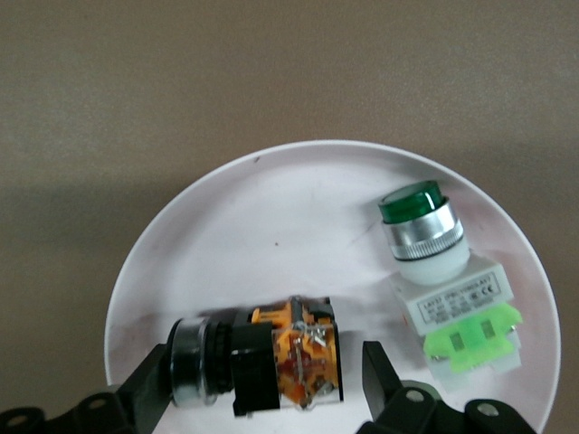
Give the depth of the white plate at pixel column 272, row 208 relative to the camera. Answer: ~14.8 cm
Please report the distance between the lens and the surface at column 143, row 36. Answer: ~14.1 cm
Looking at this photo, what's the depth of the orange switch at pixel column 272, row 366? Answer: ~13.2 cm
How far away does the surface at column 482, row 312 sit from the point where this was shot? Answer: ~12.6 cm
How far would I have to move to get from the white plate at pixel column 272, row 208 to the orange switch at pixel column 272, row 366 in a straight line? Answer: ~6.2 cm
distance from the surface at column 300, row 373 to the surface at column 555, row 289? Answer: ~11.9 cm
